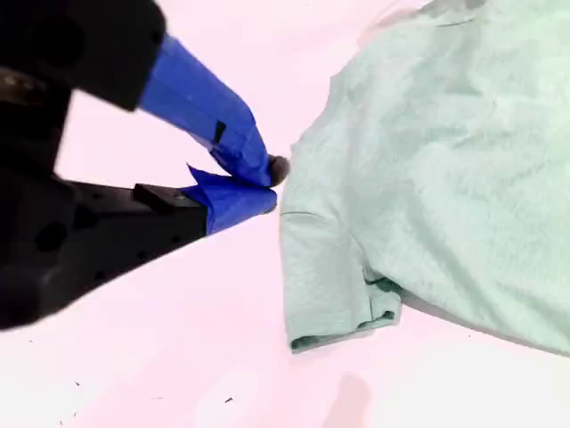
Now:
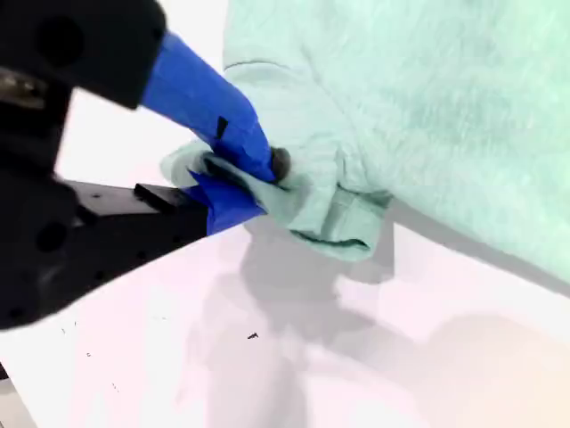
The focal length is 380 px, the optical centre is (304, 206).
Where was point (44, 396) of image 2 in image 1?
out of view
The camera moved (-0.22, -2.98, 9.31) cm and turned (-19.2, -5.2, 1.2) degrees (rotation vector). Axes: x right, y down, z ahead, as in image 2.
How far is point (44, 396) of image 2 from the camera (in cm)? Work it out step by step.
In image 1: out of view, so can't triangulate
Depth ~ 21.4 cm
